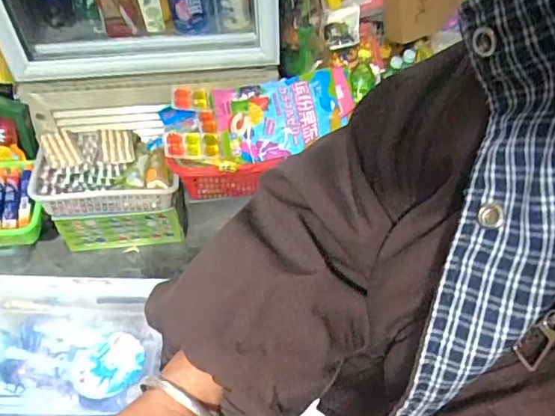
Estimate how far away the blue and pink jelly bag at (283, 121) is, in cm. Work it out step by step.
Opposite edges: (219, 129), (353, 101)
Actual span ≈ 27.7 cm
Apparent span = √((353 − 219)² + (129 − 101)²) = 137 px
Focal length ≈ 520 px
Depth = focal length × actual span / apparent span = 520 × 27.7 / 137 = 105.1 cm
